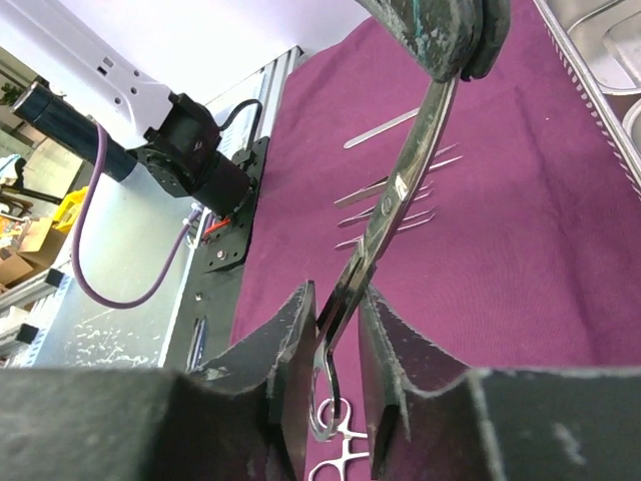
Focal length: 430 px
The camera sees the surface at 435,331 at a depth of 300 mm.
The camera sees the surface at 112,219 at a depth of 799 mm.
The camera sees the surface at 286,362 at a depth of 80 mm.
